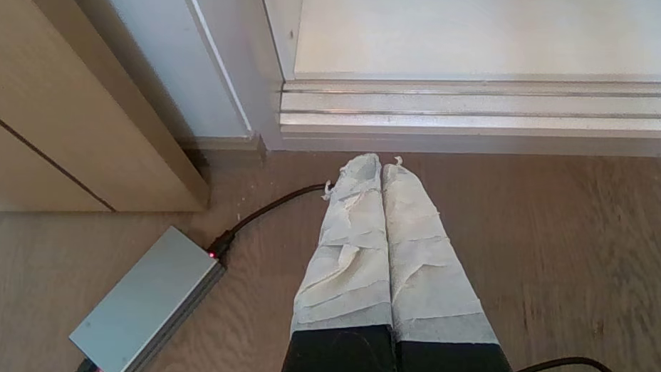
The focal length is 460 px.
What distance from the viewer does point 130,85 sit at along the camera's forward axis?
51.1 cm

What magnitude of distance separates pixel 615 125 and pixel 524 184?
164 mm

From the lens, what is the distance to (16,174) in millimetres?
641

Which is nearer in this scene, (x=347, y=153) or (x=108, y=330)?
(x=108, y=330)

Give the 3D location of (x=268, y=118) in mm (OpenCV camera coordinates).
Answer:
(-98, -108, 742)

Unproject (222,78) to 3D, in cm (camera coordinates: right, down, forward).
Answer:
(-14.5, -14.5, 62.7)

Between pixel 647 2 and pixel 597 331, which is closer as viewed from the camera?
pixel 597 331

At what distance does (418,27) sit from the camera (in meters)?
0.836

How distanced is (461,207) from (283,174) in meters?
0.304

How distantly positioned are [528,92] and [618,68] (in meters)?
0.164

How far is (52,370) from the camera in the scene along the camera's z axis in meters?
0.689

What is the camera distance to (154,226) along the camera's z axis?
0.778m

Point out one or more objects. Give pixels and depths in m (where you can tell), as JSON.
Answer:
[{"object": "black cable", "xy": [264, 210]}, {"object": "wooden floor", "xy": [588, 251], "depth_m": 0.720}, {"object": "grey power adapter", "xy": [150, 303], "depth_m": 0.670}]

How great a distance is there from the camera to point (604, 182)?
769mm

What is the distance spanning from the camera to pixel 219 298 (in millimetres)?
717

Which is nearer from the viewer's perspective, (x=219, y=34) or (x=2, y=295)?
(x=219, y=34)

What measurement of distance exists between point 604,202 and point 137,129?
713 mm

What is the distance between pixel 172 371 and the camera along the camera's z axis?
67.3 cm
